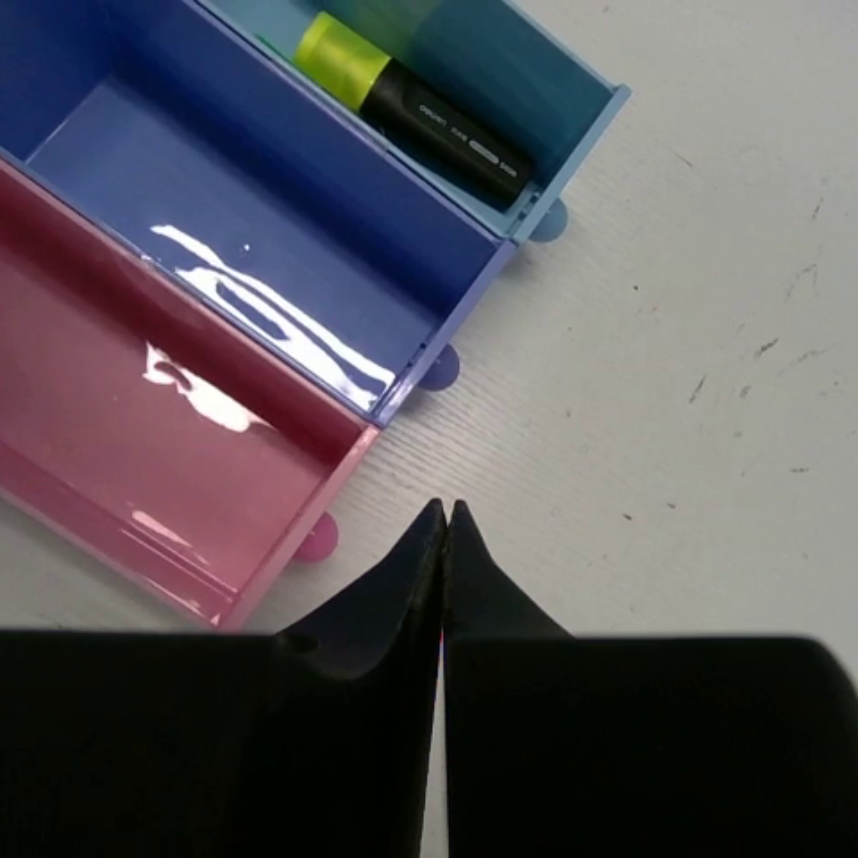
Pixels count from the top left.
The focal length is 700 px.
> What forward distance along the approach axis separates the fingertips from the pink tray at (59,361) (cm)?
9.9 centimetres along the approach axis.
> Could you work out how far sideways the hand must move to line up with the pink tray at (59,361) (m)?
0.146 metres to the left or so.
